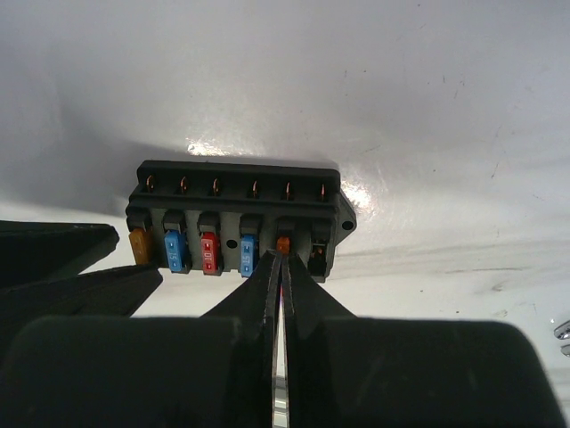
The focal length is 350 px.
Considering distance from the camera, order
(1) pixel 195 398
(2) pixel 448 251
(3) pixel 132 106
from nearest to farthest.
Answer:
(1) pixel 195 398
(3) pixel 132 106
(2) pixel 448 251

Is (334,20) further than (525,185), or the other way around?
(525,185)

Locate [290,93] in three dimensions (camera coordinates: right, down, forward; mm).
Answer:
(1, -50, 143)

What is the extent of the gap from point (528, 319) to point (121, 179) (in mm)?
243

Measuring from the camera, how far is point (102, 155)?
0.549ft

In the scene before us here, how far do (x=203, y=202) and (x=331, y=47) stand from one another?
0.264 feet

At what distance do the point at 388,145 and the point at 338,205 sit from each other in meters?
0.03

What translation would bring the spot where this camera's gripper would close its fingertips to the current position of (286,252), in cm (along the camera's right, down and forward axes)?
(0.5, -0.3, -0.6)

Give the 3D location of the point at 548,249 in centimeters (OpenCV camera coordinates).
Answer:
(13.3, 1.7, 17.7)

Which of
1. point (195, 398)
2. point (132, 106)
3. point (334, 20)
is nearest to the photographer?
point (195, 398)

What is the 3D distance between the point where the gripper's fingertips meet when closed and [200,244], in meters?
0.04

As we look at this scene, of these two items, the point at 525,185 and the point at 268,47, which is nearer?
the point at 268,47

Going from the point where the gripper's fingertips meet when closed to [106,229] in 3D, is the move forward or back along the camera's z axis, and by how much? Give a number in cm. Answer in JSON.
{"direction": "forward", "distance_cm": 2.3}

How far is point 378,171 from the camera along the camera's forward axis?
0.16 meters

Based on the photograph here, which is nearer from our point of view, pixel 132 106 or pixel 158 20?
pixel 158 20

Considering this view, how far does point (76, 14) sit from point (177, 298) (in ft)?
0.52

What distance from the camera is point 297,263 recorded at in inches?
4.88

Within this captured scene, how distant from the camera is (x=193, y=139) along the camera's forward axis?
158mm

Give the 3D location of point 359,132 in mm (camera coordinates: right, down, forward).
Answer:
(31, -36, 150)

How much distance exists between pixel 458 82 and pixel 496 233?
0.267 ft

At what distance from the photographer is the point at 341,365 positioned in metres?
0.03

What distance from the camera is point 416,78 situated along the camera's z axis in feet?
0.44

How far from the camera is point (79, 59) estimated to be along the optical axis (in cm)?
14.2

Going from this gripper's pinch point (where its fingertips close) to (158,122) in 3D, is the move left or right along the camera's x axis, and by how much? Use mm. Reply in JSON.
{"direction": "left", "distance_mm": 52}

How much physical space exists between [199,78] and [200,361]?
0.441 ft

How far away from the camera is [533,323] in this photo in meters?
0.21

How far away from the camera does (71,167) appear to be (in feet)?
0.57
